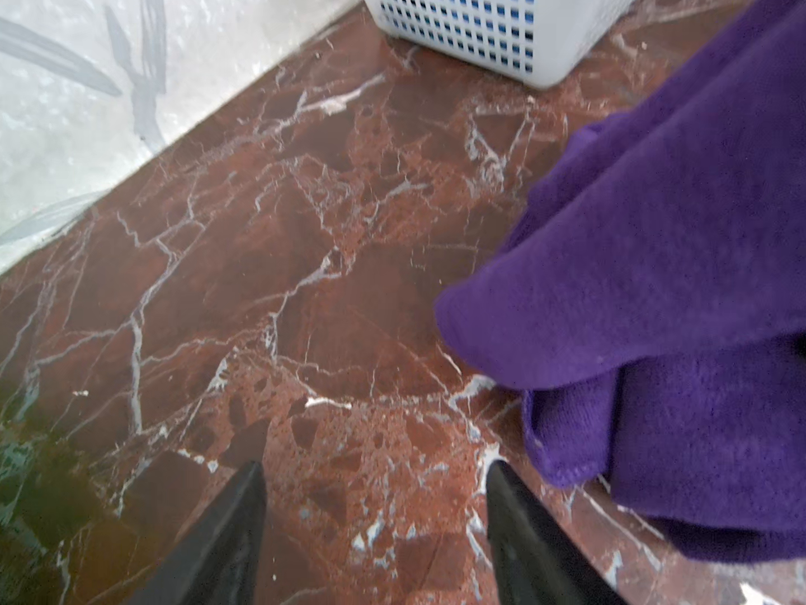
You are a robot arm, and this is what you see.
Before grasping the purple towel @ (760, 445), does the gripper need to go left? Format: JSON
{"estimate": false}
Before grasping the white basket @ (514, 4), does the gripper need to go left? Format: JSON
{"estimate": false}
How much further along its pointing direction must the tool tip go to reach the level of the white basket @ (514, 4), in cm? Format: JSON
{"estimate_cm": 22.6}
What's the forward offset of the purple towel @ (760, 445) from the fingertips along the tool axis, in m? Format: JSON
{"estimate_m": 0.006}
